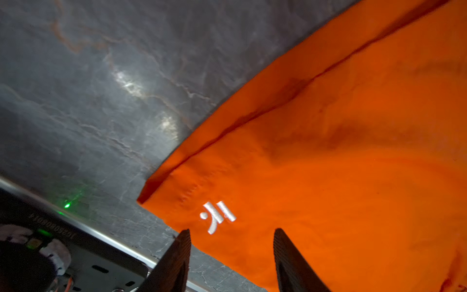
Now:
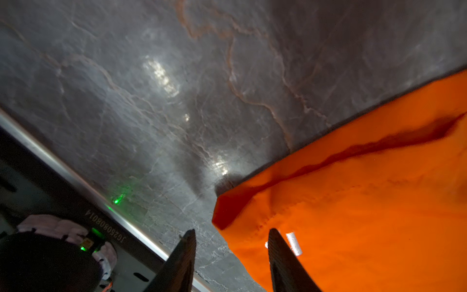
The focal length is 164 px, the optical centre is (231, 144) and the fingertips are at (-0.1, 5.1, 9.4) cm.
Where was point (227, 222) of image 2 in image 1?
[147, 198]
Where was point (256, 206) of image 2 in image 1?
[174, 182]
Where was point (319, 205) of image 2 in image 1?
[231, 172]
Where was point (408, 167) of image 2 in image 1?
[280, 127]
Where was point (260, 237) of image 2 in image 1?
[187, 208]
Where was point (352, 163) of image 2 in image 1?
[240, 131]
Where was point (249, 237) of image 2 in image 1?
[174, 208]
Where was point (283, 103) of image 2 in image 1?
[169, 92]
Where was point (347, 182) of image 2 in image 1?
[244, 148]
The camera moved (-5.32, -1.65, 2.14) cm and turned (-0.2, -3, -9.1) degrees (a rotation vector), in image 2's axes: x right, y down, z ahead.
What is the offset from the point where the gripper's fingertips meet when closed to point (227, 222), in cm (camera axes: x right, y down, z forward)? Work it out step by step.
In image 1: (147, 198)
Lens distortion: small
With the camera's turn undone = (147, 198) rotated by (0.2, 3, 9.1) degrees = (150, 183)
Shift in x = 150 − 227 = -77 px
Pixels from centre = 150 − 231 = -81 px
Depth = (focal length × move right − pixels from centre × move ahead) ÷ shift = (164 × (-5.32) − (-81) × 2.14) ÷ (-77) = (-872.48 − (-173.34)) ÷ (-77) = -699.14 ÷ (-77) = 9.1 cm
Right of the camera ≈ -0.3 cm
Down from the camera ≈ 4.0 cm
From the fingertips = (right, down, depth) − fingertips = (-0.3, 4.0, 9.1) − (-0.1, 5.1, 9.4) = (-0.2, -1.1, -0.3) cm
Between the fingers? maybe
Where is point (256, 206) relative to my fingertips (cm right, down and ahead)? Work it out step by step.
In image 1: (174, 182)
Lens distortion: small
With the camera's turn undone = (174, 182) rotated by (0.2, 3, 9.1) degrees = (178, 172)
Shift in x = 178 − 256 = -78 px
Pixels from centre = 178 − 231 = -53 px
Depth = (focal length × move right − pixels from centre × move ahead) ÷ shift = (164 × (-5.32) − (-53) × 2.14) ÷ (-78) = (-872.48 − (-113.42)) ÷ (-78) = -759.06 ÷ (-78) = 9.7 cm
Right of the camera ≈ 1.4 cm
Down from the camera ≈ 3.4 cm
From the fingertips = (right, down, depth) − fingertips = (1.4, 3.4, 9.7) − (-0.1, 5.1, 9.4) = (1.5, -1.7, 0.3) cm
Between the fingers? maybe
